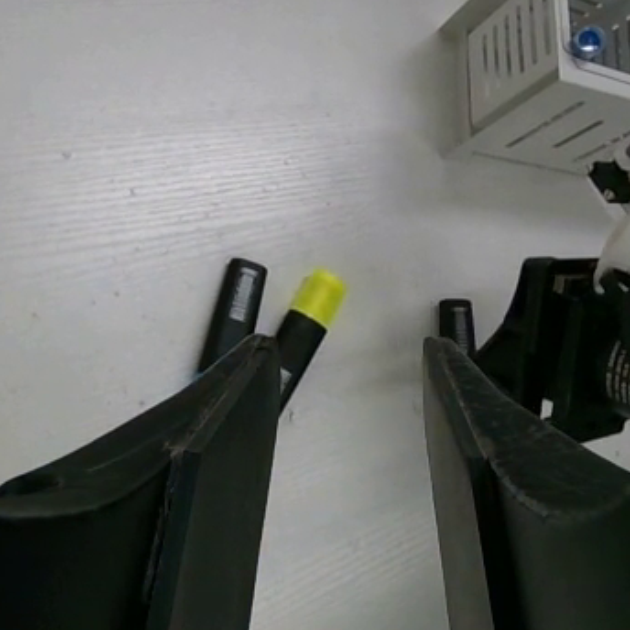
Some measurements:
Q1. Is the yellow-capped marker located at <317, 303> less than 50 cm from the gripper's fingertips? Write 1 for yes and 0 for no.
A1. 1

